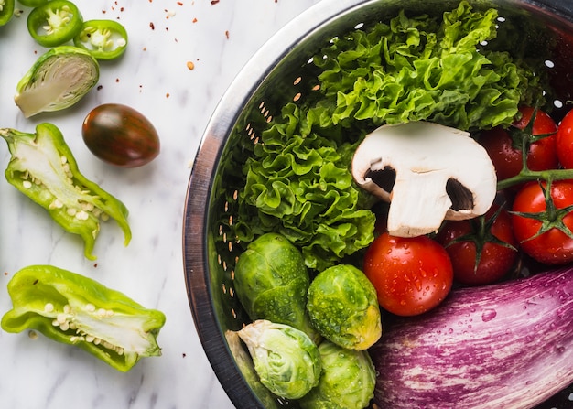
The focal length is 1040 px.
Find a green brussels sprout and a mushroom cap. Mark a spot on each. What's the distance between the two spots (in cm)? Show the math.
Green brussels sprout: at (275, 283), depth ≈ 48.6 cm
Mushroom cap: at (425, 176), depth ≈ 47.9 cm
Difference in the image plane ≈ 8.5 cm
Depth difference = 48.6 - 47.9 = 0.7 cm
Straight-line distance = sqrt(difference in the image plane^2 + depth difference^2) = sqrt(8.5^2 + 0.7^2) = 8.5 cm
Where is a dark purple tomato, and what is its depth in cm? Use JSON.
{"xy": [120, 135], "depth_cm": 55.3}
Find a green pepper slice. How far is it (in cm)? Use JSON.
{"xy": [102, 38], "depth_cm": 57.7}
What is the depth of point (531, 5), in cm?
47.3
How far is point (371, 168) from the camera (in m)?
0.487
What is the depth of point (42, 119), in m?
0.582
